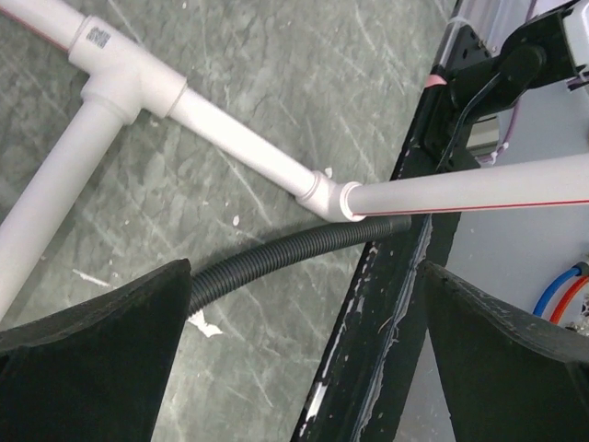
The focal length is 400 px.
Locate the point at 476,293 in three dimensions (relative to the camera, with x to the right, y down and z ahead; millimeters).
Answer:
(51, 20, 107)

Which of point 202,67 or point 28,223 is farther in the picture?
point 202,67

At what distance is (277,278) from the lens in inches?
13.63

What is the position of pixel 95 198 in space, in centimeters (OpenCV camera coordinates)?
(-13.3, -1.5, 27.6)

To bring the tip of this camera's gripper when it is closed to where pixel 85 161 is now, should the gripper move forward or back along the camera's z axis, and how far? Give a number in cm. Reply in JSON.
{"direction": "forward", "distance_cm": 10.1}

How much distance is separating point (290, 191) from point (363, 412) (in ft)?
0.76

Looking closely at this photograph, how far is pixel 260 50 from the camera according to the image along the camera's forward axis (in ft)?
1.14

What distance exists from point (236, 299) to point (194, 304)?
0.05 meters

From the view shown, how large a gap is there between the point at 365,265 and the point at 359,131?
138 millimetres

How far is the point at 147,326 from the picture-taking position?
115 millimetres

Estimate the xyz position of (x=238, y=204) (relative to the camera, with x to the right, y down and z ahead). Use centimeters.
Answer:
(-4.5, -1.3, 33.1)

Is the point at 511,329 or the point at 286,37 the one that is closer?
the point at 511,329

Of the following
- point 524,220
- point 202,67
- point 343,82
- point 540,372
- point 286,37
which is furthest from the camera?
point 524,220

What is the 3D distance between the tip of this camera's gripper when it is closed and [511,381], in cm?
8.4

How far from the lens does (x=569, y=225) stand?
0.65 meters

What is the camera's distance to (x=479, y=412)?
9.3 centimetres

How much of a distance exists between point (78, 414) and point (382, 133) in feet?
1.28

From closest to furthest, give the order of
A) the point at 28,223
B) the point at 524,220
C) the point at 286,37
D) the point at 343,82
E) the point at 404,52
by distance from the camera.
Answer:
the point at 28,223 < the point at 286,37 < the point at 343,82 < the point at 404,52 < the point at 524,220

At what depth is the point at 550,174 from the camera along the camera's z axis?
187 mm

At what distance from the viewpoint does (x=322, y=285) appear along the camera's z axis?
0.37 meters

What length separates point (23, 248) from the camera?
0.23m

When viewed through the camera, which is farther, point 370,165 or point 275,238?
point 370,165

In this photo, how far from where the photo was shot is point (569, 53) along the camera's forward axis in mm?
346

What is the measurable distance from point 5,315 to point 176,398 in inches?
4.95

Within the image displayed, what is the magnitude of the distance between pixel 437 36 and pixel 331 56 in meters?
0.18

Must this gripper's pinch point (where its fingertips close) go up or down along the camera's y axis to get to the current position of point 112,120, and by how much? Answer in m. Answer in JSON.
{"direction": "up", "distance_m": 0.082}

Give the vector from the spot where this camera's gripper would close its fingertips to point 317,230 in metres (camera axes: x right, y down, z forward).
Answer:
(0.017, -0.010, 0.198)
